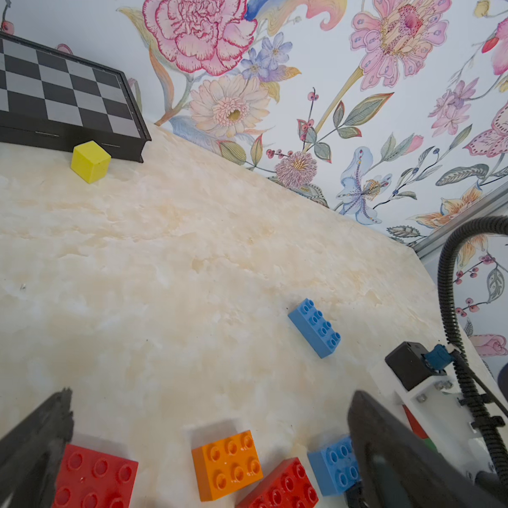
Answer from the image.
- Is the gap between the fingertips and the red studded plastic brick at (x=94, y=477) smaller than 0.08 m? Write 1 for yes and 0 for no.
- 0
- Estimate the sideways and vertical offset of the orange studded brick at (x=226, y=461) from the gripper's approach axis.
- right by 0.012 m, down by 0.145 m
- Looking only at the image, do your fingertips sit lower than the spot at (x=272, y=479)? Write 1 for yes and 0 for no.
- 0
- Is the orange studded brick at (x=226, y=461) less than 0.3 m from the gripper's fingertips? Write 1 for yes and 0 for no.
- 1
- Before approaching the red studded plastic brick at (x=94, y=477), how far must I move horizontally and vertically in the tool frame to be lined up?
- left by 0.072 m, down by 0.109 m
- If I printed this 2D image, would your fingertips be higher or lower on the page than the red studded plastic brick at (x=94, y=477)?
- higher
